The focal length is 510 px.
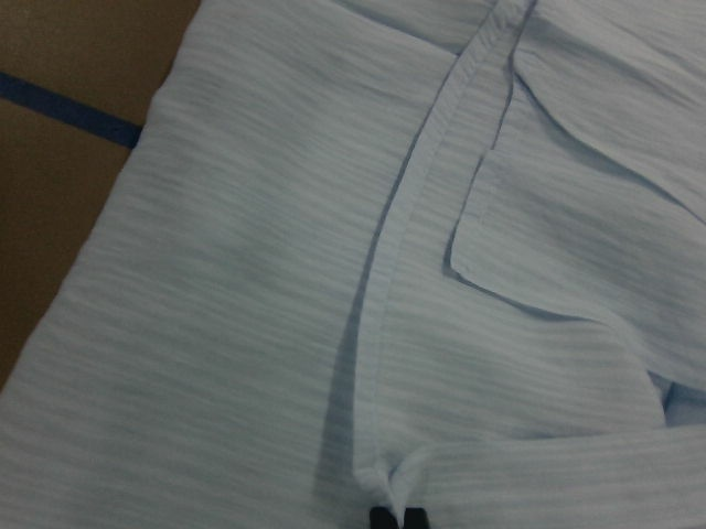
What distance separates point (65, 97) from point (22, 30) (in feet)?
0.115

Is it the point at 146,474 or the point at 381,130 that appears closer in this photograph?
the point at 146,474

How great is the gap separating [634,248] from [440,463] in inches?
4.55

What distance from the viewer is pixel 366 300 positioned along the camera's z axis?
18.0cm

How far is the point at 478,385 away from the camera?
7.02 inches

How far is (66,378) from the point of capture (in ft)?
0.531

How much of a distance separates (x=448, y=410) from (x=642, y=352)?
7.8cm

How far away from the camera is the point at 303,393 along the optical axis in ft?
0.560

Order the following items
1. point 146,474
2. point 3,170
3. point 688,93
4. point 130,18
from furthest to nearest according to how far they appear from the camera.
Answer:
point 688,93, point 130,18, point 3,170, point 146,474

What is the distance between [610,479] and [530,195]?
0.106 m

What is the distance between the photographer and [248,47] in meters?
0.204

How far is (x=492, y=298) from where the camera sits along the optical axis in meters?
0.188

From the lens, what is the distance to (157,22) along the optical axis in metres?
0.207

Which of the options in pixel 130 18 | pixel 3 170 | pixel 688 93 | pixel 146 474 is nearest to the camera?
pixel 146 474

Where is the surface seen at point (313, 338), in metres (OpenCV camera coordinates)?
(-0.014, 0.026, 0.177)

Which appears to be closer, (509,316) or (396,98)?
(509,316)

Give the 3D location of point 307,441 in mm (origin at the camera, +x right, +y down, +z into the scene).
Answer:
(-15, 58, 166)

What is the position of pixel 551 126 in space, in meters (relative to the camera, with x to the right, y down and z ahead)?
(0.083, -0.058, 0.215)

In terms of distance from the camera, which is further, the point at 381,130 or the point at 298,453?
the point at 381,130

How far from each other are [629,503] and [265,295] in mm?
138

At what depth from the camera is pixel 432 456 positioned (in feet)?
0.546

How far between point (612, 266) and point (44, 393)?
0.206 metres

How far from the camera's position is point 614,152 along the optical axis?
21.6cm
